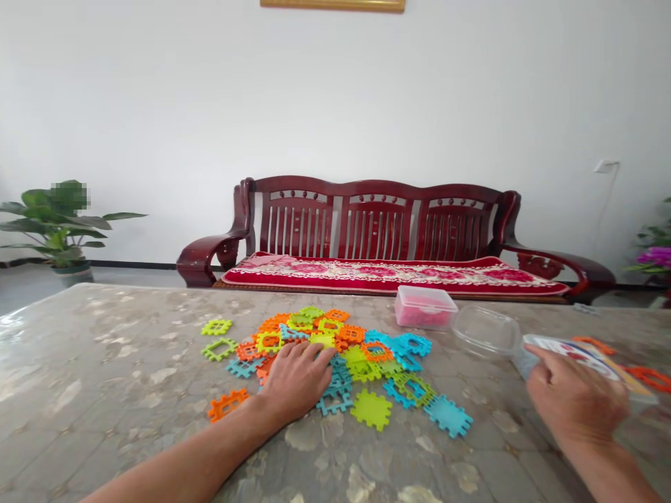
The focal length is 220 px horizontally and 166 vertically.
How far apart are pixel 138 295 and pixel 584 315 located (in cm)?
127.4

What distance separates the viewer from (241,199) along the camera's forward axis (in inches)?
50.31

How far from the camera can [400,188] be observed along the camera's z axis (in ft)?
4.473

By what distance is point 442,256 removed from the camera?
148.3 cm

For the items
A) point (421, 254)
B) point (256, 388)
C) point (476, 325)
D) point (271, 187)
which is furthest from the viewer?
point (421, 254)

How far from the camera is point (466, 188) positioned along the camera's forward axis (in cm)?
141.2

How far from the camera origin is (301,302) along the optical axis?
0.613 metres

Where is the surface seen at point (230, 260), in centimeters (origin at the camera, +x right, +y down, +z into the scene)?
(-57.6, 6.3, 117.8)

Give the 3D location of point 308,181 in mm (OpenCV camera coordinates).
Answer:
(-168, -577, 1346)

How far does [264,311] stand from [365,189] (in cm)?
113.9

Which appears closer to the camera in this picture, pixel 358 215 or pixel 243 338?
pixel 243 338

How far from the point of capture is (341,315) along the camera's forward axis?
55.3 cm

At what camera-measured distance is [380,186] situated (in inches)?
53.59

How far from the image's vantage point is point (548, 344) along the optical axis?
1.303 ft

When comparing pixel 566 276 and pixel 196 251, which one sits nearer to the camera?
pixel 196 251

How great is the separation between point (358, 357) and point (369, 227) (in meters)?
1.119

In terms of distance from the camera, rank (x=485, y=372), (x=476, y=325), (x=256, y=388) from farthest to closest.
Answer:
(x=476, y=325) → (x=485, y=372) → (x=256, y=388)

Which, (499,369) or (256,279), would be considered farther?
(256,279)

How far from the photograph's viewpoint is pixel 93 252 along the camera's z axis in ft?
4.479

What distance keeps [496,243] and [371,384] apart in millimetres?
1512

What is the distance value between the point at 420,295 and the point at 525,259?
3.871 feet

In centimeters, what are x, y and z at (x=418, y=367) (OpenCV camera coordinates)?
(15.1, 28.2, 41.5)

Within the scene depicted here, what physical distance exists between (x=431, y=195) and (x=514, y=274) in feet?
2.516
